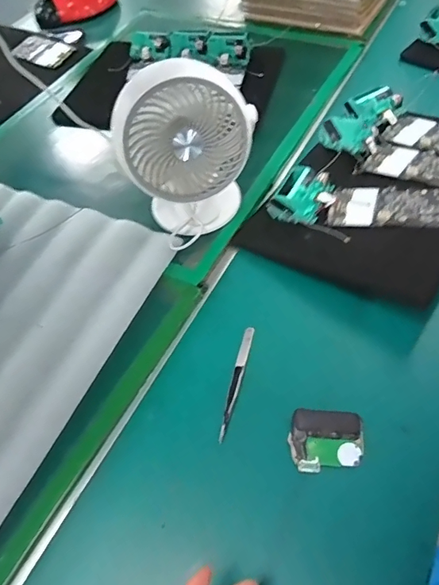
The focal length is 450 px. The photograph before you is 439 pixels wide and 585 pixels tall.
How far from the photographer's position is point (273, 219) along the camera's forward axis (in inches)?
21.85

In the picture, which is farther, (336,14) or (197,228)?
(336,14)

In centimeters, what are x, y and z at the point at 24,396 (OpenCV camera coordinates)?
(-20.2, 10.8, 47.5)

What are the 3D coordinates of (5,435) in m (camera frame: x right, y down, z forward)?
(-0.209, 0.141, 0.450)

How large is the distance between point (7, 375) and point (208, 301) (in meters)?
0.228

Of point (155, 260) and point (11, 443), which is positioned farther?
point (155, 260)

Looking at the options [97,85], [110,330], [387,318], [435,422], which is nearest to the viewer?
[435,422]

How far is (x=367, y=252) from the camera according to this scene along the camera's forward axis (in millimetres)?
492

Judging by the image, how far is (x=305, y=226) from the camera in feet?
1.764

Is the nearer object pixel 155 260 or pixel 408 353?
pixel 408 353

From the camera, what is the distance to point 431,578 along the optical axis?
1.179 ft

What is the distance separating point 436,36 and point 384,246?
51.3 centimetres

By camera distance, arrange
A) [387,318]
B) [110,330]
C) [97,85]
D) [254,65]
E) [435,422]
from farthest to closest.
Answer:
[97,85] → [254,65] → [110,330] → [387,318] → [435,422]

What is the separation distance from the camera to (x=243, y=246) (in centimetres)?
55.1

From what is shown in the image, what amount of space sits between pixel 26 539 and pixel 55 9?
42.37 inches

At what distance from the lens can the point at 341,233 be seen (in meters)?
0.509

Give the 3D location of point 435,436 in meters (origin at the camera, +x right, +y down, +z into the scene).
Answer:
(0.203, 0.135, 0.410)

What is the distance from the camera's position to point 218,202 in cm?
56.6

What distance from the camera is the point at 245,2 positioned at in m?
0.879

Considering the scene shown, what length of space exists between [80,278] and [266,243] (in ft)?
0.758

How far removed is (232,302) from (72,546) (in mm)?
284

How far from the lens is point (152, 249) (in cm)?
56.8

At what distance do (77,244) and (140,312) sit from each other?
0.454 feet
